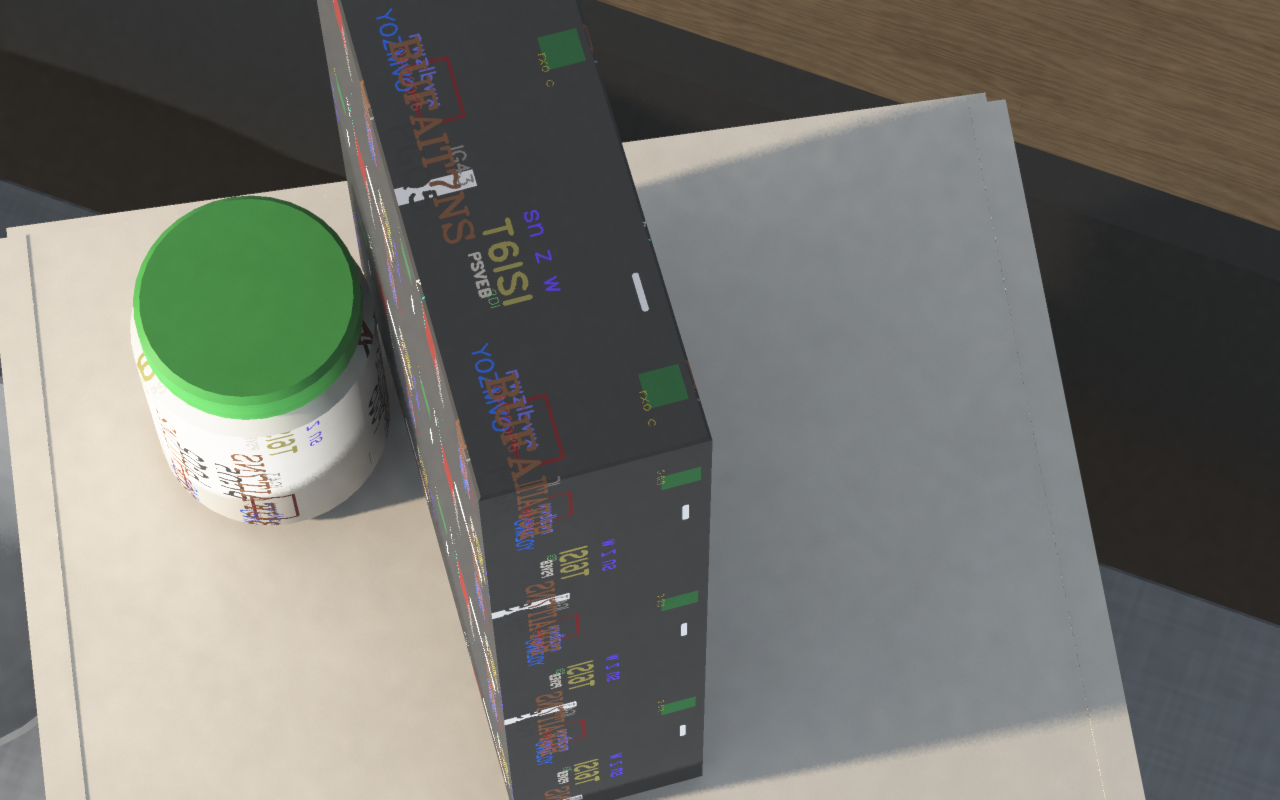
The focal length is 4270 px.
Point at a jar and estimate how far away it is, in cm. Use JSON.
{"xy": [260, 360], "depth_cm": 121.0}
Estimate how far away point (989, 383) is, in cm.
131.4
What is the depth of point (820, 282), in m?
1.33
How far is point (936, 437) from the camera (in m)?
1.31
